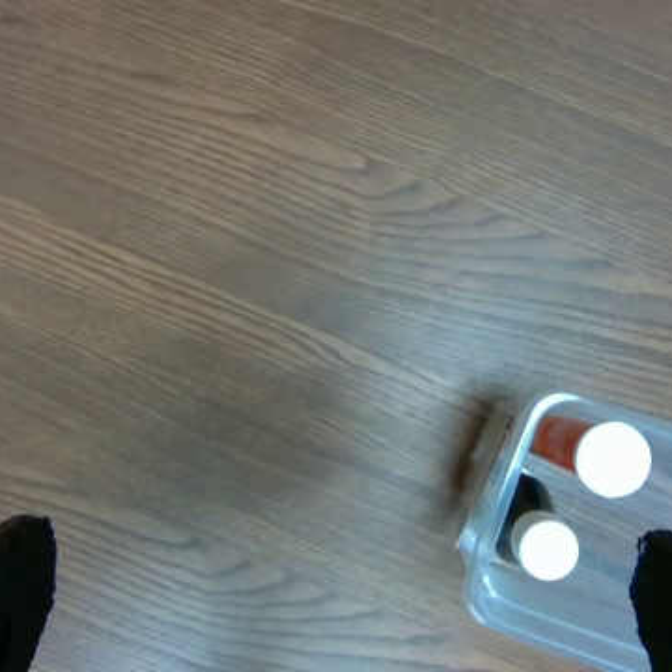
how far left-right is the bottles at (615, 458) relative to the hand right 12.5 cm
I need the approach-axis distance from the fingertips to the bottles at (615, 458). around 15.4 cm
